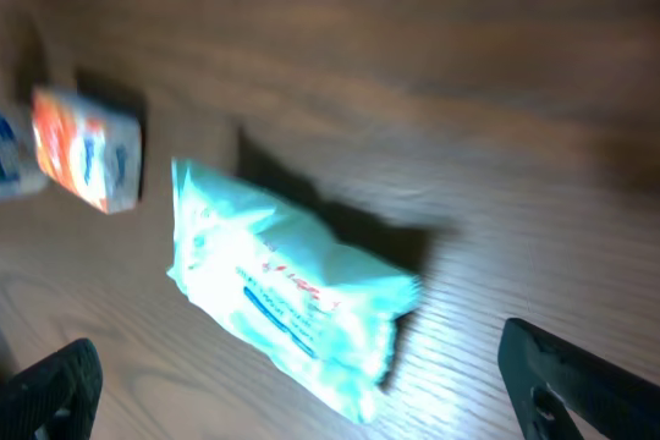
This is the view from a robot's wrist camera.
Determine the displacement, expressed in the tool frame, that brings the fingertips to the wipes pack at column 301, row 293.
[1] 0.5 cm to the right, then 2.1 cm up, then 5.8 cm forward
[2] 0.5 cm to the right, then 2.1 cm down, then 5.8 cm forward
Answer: 2
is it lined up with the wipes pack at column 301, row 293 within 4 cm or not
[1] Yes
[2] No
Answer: 1
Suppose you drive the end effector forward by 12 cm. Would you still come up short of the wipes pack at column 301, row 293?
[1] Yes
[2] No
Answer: 2
